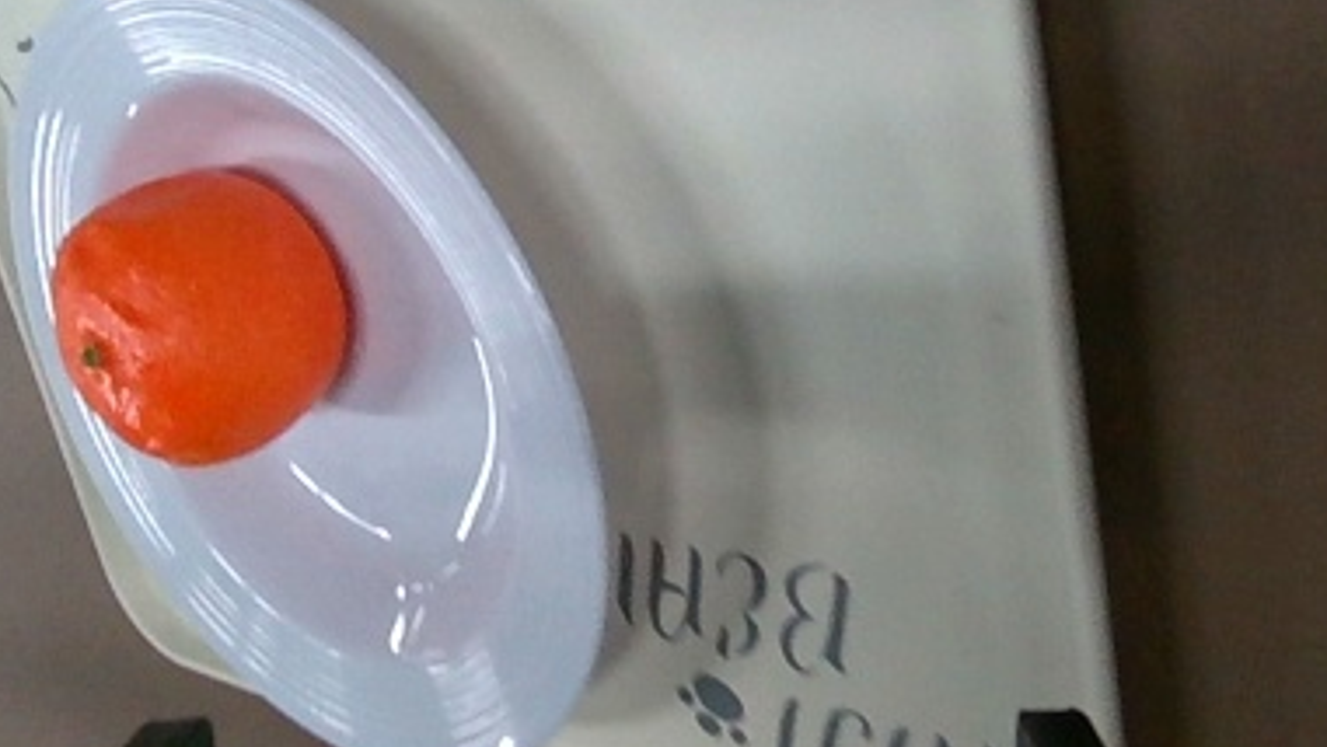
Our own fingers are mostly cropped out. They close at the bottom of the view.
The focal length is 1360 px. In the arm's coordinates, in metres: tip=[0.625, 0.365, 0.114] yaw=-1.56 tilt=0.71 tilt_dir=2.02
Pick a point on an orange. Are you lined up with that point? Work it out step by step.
Orange: at (200, 312)
Spot straight below the gripper: (1023, 371)
Error right in the image: about -0.186 m
Error up in the image: about -0.021 m (measured parallel to the ground, though from here the point appears above the landing spot)
Image right, in the arm's axes = (cos(yaw), sin(yaw)) = (cos(-1.56), sin(-1.56)) = (0.011, -1.000)
Image up, in the arm's axes = (-sin(yaw), cos(yaw)) = (1.000, 0.011)
Move = error right * image right + error up * image up = -0.186 * (0.011, -1.000) + (-0.021) * (1.000, 0.011) = (-0.023, 0.186) m
New position = tip + move = (0.625, 0.365) + (-0.023, 0.186) = (0.602, 0.551) m
Distance to move = sqrt((-0.023)^2 + 0.186^2) = 0.187 m
Lined up (within 0.02 m)? 0.187 >= 0.02, so no
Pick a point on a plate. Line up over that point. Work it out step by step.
Plate: at (396, 567)
Spot straight below the gripper: (1023, 371)
Error right in the image: about -0.178 m
Error up in the image: about -0.115 m
Image right, in the arm's axes = (cos(yaw), sin(yaw)) = (cos(-1.56), sin(-1.56)) = (0.011, -1.000)
Image up, in the arm's axes = (-sin(yaw), cos(yaw)) = (1.000, 0.011)
Move = error right * image right + error up * image up = -0.178 * (0.011, -1.000) + (-0.115) * (1.000, 0.011) = (-0.117, 0.177) m
New position = tip + move = (0.625, 0.365) + (-0.117, 0.177) = (0.508, 0.542) m
Distance to move = sqrt((-0.117)^2 + 0.177^2) = 0.212 m
Lined up before the move (within 0.02 m)? 0.212 >= 0.02, so no
